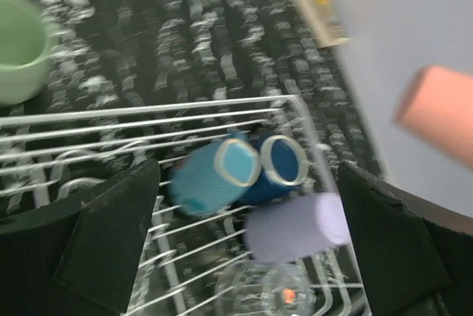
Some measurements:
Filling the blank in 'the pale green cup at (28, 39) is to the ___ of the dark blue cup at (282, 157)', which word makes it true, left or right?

Left.

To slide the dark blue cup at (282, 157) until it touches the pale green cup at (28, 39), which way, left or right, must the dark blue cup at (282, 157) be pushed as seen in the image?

Left.

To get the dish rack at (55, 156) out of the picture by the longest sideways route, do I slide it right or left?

Right.

